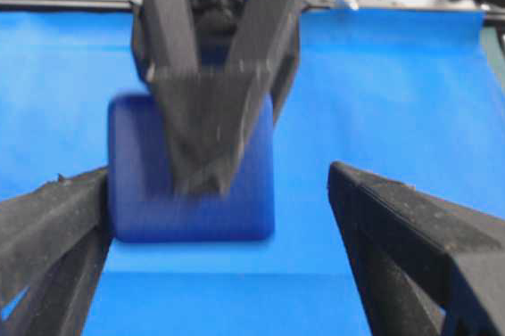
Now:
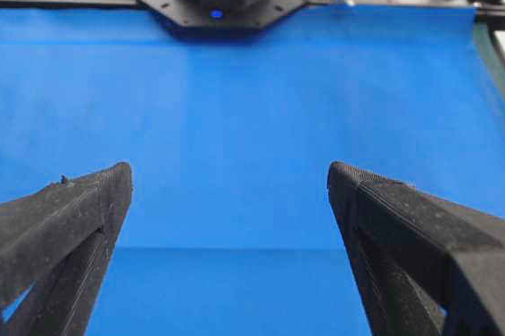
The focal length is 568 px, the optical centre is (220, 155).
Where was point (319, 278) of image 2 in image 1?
[321, 305]
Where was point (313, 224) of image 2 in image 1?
[314, 245]
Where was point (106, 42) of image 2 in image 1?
[98, 47]
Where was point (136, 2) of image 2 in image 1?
[129, 5]
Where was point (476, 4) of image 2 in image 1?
[483, 6]
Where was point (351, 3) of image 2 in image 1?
[355, 6]
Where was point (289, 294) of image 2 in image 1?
[288, 323]
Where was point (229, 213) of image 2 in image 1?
hidden
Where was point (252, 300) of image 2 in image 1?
[250, 330]
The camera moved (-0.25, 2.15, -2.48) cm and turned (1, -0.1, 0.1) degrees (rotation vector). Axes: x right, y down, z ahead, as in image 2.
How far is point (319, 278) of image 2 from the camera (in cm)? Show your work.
In image 1: (321, 305)
Lens distortion: small
Corrected for the turn = (321, 305) rotated by (-1, 0.1, -0.1) degrees = (323, 316)
Shift in y = 316 - 278 = 38 px
Pixels from centre = 316 - 155 = 161 px
Depth = (focal length * move down - pixels from centre * move ahead) / shift = (568 * 2.15 - 161 * (-2.48)) / 38 = (1221.2 - (-399.28)) / 38 = 1620.48 / 38 = 42.6 cm
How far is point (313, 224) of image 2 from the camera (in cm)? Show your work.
In image 1: (314, 245)
Lens distortion: small
Corrected for the turn = (314, 245) rotated by (-1, 0.1, -0.1) degrees = (315, 255)
Shift in y = 255 - 224 = 31 px
Pixels from centre = 255 - 155 = 100 px
Depth = (focal length * move down - pixels from centre * move ahead) / shift = (568 * 2.15 - 100 * (-2.48)) / 31 = (1221.2 - (-248)) / 31 = 1469.2 / 31 = 47.4 cm
